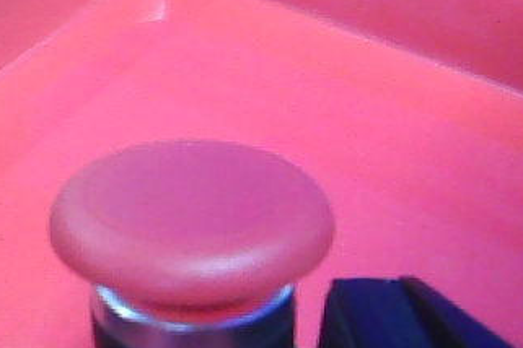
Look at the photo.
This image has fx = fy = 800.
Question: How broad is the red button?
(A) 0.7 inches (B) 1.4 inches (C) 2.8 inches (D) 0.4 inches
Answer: B

